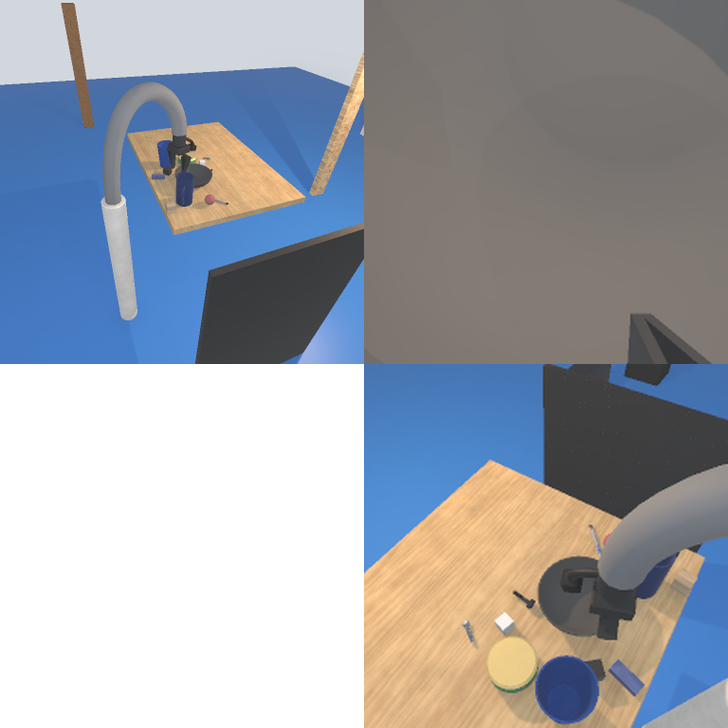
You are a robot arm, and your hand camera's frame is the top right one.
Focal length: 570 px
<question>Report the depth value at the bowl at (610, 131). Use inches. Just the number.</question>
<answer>5</answer>
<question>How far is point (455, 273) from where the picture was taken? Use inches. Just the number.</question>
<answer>5</answer>
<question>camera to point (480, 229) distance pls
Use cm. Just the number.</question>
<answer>13</answer>
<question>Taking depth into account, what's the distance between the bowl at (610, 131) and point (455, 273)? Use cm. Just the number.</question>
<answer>5</answer>
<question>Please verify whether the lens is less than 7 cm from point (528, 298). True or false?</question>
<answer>False.</answer>
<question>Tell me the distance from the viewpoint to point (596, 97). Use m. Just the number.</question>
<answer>0.13</answer>
